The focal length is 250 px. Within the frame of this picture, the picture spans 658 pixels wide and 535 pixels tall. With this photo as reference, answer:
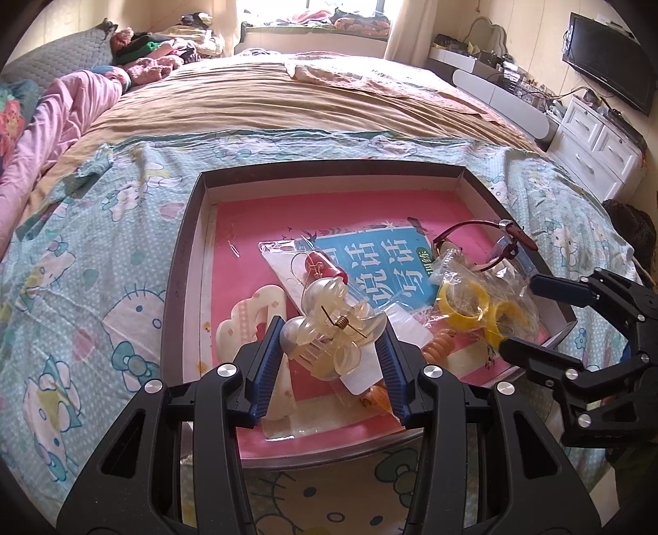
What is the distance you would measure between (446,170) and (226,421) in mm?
310

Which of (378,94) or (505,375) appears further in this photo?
(378,94)

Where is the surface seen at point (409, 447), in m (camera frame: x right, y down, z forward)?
(0.048, 0.109, 0.115)

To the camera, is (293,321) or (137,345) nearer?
(293,321)

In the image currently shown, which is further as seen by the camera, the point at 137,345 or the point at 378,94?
the point at 378,94

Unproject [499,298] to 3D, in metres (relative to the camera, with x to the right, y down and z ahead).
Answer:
(0.125, 0.026, 0.154)

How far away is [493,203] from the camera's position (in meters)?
0.23

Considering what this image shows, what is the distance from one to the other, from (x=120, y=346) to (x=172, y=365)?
0.07 meters

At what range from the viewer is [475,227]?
0.25 meters

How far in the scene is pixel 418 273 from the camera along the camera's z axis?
19.5 cm

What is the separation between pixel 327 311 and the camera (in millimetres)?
101

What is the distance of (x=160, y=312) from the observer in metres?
0.15

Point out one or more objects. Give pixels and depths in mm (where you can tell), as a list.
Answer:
- bed (103, 255)
- blue booklet (370, 263): 195 mm

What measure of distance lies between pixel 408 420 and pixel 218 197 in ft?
0.76

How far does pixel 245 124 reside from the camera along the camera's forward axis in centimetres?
36.6

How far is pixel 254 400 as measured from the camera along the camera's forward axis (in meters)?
0.07

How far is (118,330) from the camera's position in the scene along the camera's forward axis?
13.4 cm

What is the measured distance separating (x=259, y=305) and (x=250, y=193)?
0.13 meters
